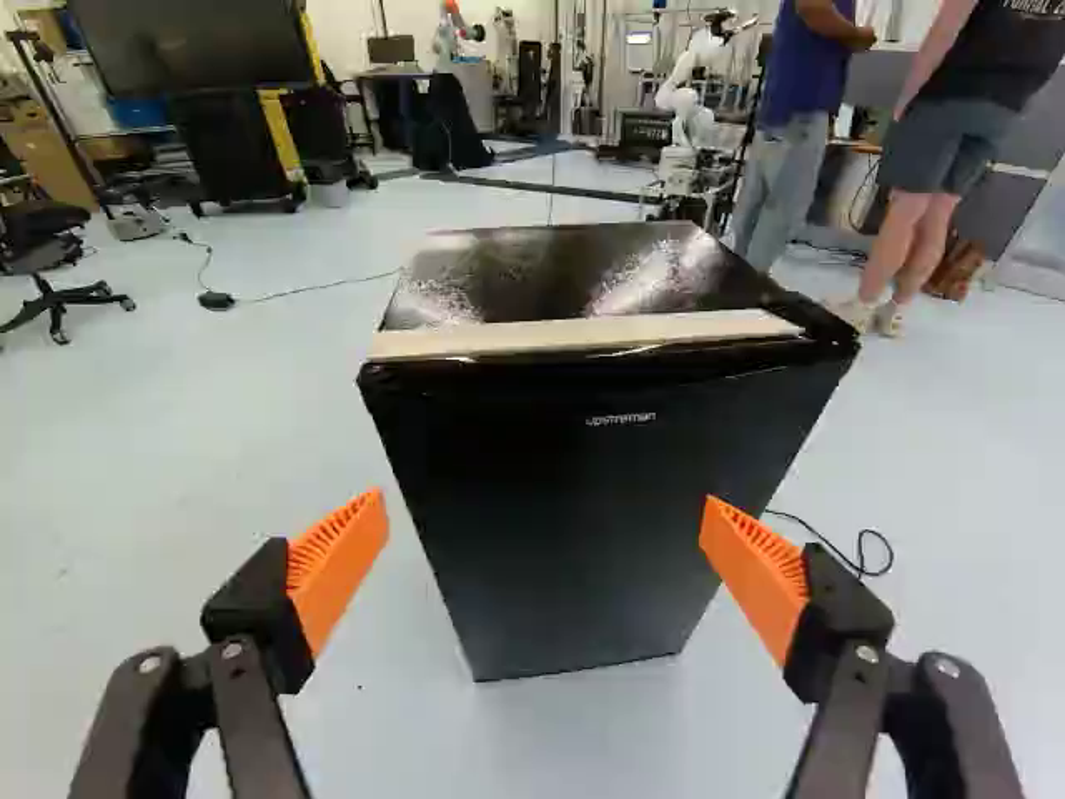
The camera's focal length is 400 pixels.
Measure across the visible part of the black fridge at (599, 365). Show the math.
Actual size ~ 73.9 cm
Endpoints: (449, 618), (685, 221)
Size in the image = sqrt((685 - 449)**2 + (618 - 221)**2) = 462 px
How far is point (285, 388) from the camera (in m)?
1.655
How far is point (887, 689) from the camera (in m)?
0.097
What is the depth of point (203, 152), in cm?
329.1
